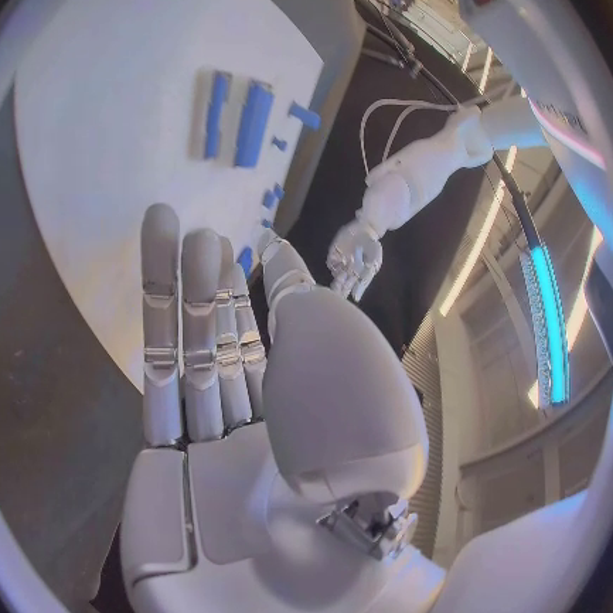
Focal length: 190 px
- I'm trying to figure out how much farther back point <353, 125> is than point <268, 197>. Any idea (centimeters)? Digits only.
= 30
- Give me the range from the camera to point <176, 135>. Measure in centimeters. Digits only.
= 9
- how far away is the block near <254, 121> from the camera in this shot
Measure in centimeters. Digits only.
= 13
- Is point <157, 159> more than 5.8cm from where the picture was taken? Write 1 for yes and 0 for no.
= 1
